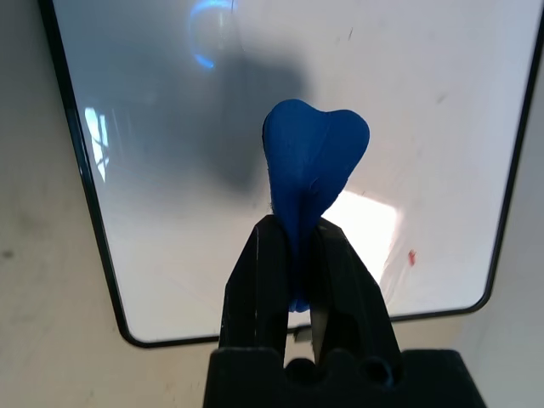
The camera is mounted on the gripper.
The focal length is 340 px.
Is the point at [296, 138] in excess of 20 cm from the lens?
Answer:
No.
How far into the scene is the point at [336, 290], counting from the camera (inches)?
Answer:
Maybe 3.2 in.
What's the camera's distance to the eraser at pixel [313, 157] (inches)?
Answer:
The depth is 4.2 in.
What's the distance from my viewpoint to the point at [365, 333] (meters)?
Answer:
Estimated at 0.070 m.
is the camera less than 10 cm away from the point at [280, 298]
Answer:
Yes.
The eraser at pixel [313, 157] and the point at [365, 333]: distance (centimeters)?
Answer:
My estimate is 5.6 cm.
